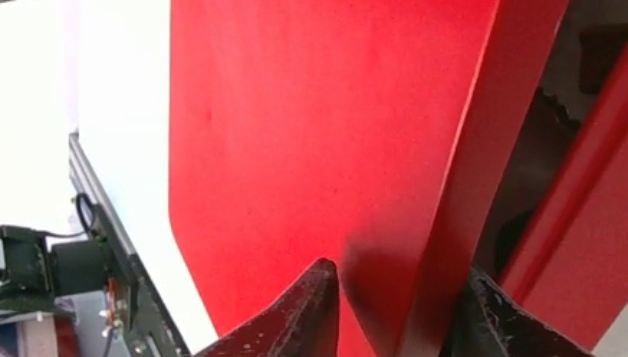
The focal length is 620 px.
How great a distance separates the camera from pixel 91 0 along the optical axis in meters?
0.81

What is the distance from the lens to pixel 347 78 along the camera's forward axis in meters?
0.13

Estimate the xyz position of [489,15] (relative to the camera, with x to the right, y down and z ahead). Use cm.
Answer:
(2.5, -2.4, 8.8)

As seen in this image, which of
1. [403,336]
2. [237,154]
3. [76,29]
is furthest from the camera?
[76,29]

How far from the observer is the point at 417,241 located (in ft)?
0.37

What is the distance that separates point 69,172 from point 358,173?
3.183 ft

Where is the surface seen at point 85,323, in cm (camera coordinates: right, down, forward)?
(-34.9, 22.4, 100.1)

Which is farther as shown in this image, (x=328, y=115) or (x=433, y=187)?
(x=328, y=115)

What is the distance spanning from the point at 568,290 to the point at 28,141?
38.64 inches

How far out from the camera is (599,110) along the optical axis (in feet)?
0.35

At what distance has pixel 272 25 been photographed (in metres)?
0.17

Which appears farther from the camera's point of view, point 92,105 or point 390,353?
point 92,105

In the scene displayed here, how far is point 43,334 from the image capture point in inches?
42.09

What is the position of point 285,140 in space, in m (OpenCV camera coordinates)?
(-0.007, -0.010, 0.168)

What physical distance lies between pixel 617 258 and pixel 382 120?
0.08 meters

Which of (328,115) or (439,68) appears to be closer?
(439,68)

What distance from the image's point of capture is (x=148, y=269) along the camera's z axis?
65.9 centimetres

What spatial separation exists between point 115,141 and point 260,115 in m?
0.60

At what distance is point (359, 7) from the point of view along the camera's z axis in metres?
0.12

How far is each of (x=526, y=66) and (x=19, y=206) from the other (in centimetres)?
105.8

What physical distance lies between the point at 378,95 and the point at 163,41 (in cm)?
47.8

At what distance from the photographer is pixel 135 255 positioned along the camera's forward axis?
27.83 inches

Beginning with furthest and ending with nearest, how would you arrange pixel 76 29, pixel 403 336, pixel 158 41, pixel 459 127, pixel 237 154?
pixel 76 29 → pixel 158 41 → pixel 237 154 → pixel 403 336 → pixel 459 127
